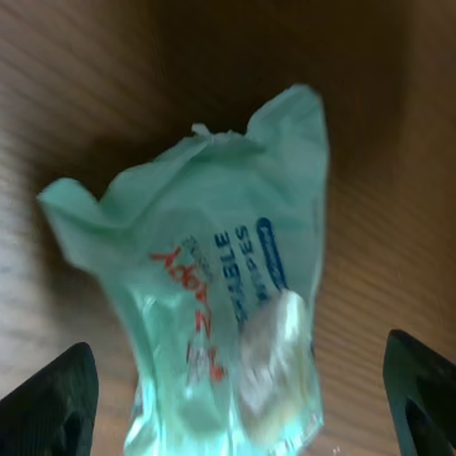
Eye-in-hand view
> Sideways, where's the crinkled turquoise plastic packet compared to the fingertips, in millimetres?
8 mm left
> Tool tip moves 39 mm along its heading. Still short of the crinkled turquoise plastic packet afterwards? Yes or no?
No
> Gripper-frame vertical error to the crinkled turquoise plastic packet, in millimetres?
26 mm up
